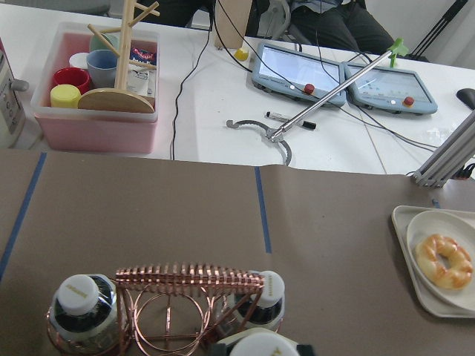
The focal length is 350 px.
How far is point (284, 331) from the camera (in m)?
0.514
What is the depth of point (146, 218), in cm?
58.3
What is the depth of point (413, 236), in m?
0.656
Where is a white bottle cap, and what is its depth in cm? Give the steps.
Position in the image: (78, 293)
Edges: (67, 279), (89, 311)
Span in the image = √((89 - 67)² + (311 - 279)²) = 39 px
Physical span ≈ 3.3 cm
Depth = focal length × physical span / span in the image = 350 × 3.3 / 39 = 29.6 cm
